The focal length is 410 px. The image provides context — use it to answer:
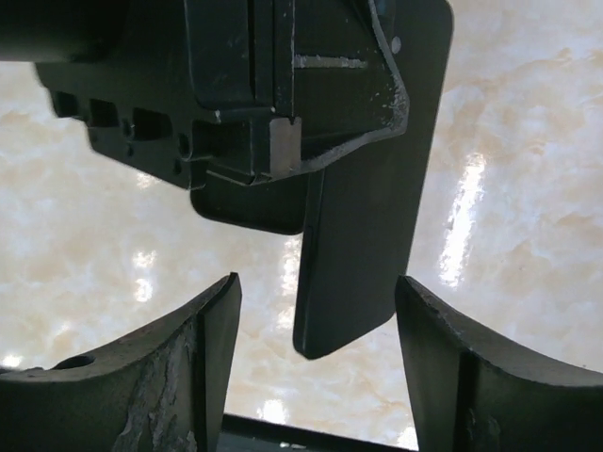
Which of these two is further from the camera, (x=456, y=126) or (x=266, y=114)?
(x=456, y=126)

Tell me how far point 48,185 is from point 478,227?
27.5 centimetres

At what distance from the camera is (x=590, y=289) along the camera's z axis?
238mm

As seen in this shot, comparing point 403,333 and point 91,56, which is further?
point 403,333

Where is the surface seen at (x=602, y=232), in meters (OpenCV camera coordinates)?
(0.181, 0.004, 0.230)

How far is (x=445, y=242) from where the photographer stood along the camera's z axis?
0.245 meters

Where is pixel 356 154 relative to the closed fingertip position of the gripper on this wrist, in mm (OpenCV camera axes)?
(13, -47, -5)

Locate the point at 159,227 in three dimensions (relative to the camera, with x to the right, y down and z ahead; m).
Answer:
(-0.091, 0.001, 0.270)

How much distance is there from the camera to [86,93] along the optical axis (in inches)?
3.41

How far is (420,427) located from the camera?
0.108 metres

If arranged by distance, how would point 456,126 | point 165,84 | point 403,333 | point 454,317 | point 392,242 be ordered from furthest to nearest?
point 456,126 > point 392,242 > point 403,333 > point 454,317 > point 165,84

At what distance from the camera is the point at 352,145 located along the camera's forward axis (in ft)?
0.380

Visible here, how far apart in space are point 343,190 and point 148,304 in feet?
0.636

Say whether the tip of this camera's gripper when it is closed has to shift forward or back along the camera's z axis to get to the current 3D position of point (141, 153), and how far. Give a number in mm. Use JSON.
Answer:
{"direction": "back", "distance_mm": 63}

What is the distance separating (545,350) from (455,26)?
206mm

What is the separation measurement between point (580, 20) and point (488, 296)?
0.540ft

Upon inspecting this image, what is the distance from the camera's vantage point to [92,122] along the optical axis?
0.093 m

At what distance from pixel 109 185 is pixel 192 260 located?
71 mm

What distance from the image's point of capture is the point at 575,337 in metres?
0.245

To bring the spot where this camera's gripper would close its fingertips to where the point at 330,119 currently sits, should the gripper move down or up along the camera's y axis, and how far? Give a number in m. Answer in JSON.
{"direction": "up", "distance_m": 0.051}

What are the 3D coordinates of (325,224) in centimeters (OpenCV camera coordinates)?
(0.9, 0.0, 14.3)

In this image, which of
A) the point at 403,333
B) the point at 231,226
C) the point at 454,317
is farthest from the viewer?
the point at 231,226

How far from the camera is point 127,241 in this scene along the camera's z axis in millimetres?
275

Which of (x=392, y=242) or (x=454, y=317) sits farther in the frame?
(x=392, y=242)

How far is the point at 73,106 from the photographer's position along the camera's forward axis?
0.102 meters

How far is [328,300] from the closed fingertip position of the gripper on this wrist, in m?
0.013

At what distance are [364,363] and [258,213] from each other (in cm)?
12.1
